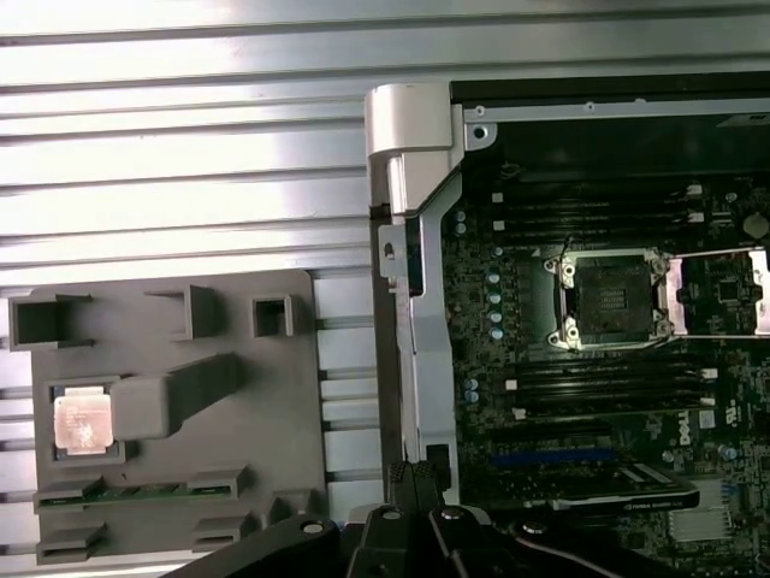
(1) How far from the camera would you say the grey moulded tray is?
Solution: 279 mm from the camera.
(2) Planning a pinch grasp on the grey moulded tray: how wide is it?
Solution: Looks like 218 mm.
